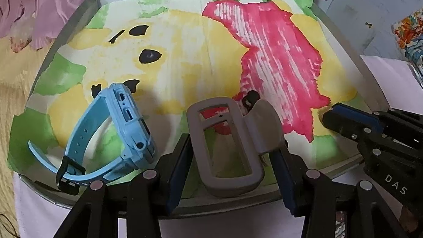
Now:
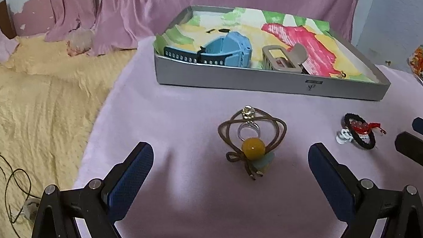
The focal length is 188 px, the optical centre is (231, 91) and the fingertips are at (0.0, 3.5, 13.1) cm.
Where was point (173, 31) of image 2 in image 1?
[54, 65]
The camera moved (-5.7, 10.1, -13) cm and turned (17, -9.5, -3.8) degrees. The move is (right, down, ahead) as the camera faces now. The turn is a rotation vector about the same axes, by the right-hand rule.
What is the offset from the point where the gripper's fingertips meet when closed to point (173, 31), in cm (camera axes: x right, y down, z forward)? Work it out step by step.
Same point in image 1: (54, 65)
Lens distortion: large, but it has little effect on this depth
Without the rotation = (54, 65) rotated by (-17, 9.5, 3.8) degrees = (106, 112)
Disparity in y = 112 - 31 = 81 px
Pixels from centre = 112 - 91 = 21 px
Depth = (focal length * move down - pixels from centre * move ahead) / disparity = (188 * 10.1 - 21 * (-13)) / 81 = (1898.8 - (-273)) / 81 = 2171.8 / 81 = 26.8 cm
Right of the camera: about -8.8 cm
Down from the camera: about -9.2 cm
From the fingertips = (right, down, depth) - fingertips = (-8.8, -9.2, 26.8) - (0.0, 3.5, 13.1) = (-8.8, -12.7, 13.7) cm
Would the fingertips close on that exact spot? no
